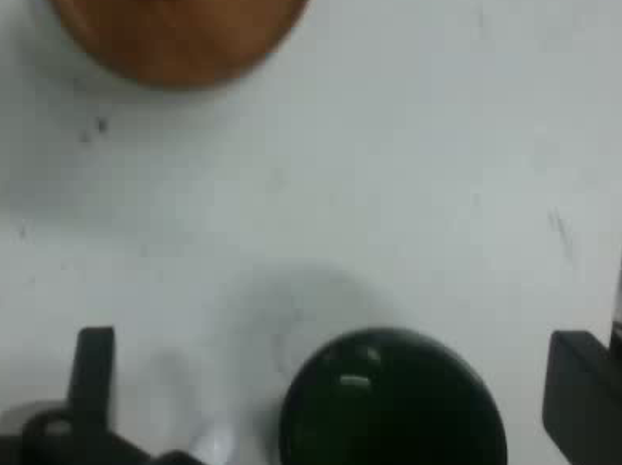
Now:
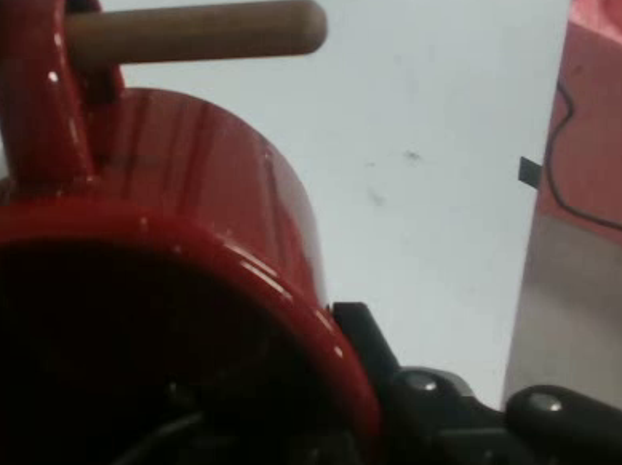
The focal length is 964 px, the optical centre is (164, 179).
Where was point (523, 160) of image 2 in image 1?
out of view
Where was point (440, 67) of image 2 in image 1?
out of view
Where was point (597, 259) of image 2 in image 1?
out of view
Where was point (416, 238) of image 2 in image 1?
out of view
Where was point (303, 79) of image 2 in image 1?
out of view
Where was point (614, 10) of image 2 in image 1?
out of view
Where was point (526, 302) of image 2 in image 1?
out of view
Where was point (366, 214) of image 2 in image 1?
out of view
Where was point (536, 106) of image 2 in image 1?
out of view
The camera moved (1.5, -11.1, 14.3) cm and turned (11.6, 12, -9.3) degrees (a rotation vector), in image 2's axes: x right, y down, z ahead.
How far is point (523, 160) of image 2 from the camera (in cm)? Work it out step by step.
In image 1: out of view, so can't triangulate
Depth ≈ 57.7 cm
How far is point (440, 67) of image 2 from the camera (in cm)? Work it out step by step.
In image 1: out of view, so can't triangulate
Depth ≈ 59.5 cm
